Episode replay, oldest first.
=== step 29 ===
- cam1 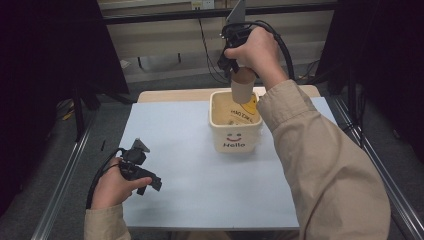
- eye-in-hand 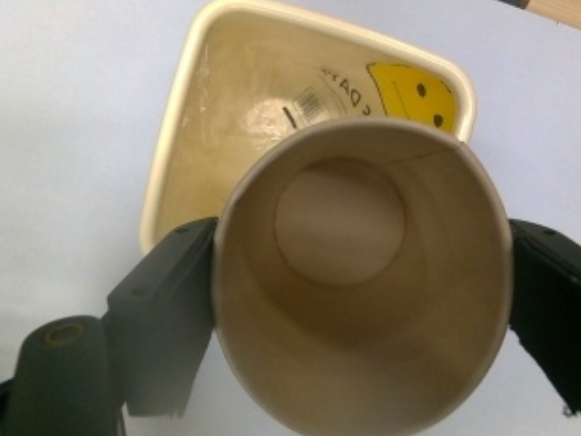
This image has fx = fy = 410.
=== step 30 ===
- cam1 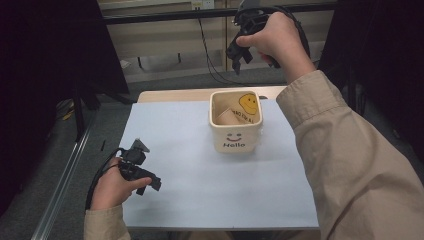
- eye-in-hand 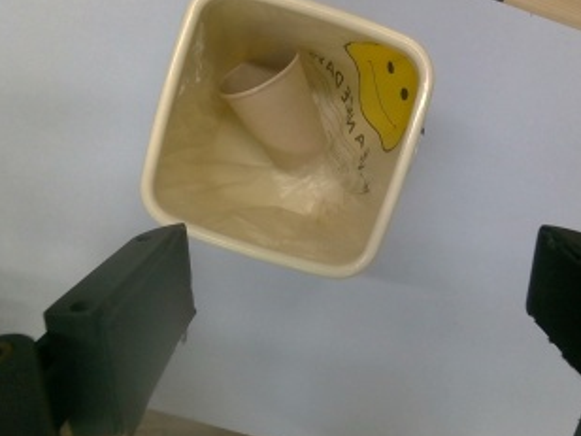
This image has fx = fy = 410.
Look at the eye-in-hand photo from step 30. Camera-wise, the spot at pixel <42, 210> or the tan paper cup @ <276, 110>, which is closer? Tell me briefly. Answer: The tan paper cup @ <276, 110> sits closer.
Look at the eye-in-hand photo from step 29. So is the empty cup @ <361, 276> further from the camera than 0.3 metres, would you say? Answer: Nope
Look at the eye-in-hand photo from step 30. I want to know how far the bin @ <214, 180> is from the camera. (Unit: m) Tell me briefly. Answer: It's roughly 0.377 metres from the lens.
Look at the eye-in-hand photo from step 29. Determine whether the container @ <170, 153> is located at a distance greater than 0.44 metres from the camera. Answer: Nope
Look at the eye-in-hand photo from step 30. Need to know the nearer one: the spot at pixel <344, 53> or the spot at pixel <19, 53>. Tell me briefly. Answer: The spot at pixel <344, 53>.
